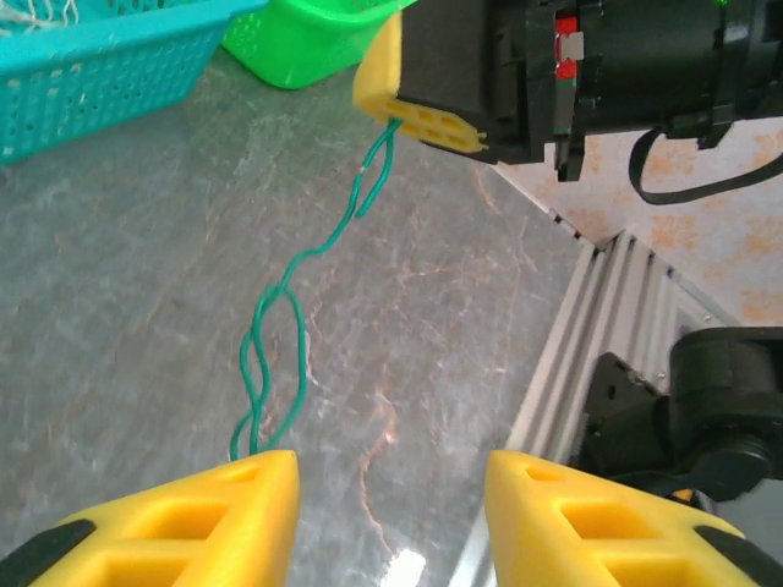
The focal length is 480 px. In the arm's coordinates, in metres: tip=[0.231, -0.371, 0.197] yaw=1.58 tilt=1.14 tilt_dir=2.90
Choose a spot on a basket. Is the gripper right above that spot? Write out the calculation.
Basket: at (44, 70)
Going straight down, the gripper lands at: (217, 570)
Offset right in the picture ≈ -0.133 m
Offset up in the picture ≈ 0.186 m
Picture right, in the arm's axes = (cos(yaw), sin(yaw)) = (cos(1.58), sin(1.58)) = (-0.009, 1.000)
Picture up, in the arm's axes = (-sin(yaw), cos(yaw)) = (-1.000, -0.009)
Move = offset right × picture right + offset up × picture up = -0.133 × (-0.009, 1.000) + 0.186 × (-1.000, -0.009) = (-0.185, -0.135) m
New position = tip + move = (0.231, -0.371) + (-0.185, -0.135) = (0.046, -0.506) m
Length of the move = √((-0.185)² + (-0.135)²) = 0.229 m
Lined up (within 0.02 m)? 0.229 ≥ 0.02, so no
